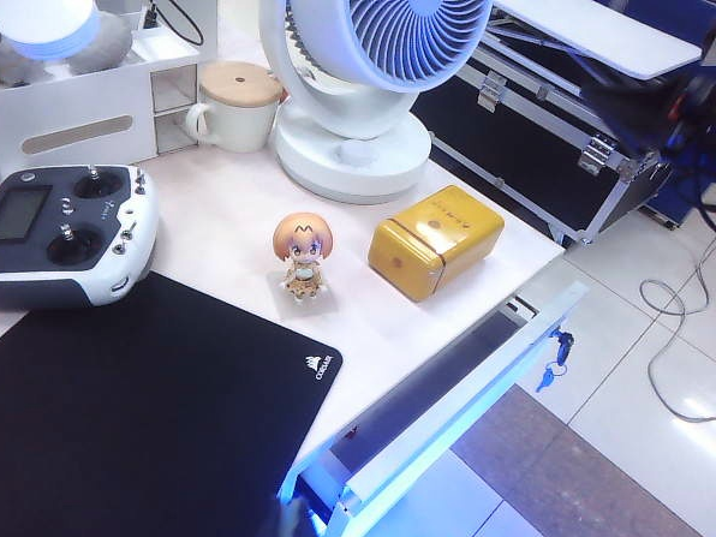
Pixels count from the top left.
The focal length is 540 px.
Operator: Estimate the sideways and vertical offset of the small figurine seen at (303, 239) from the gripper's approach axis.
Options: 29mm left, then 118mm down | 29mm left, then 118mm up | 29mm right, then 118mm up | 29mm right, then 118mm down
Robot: 29mm left, then 118mm down
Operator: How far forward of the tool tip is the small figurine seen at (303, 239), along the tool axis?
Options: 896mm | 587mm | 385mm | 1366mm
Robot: 385mm
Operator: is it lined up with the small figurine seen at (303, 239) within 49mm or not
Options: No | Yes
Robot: No
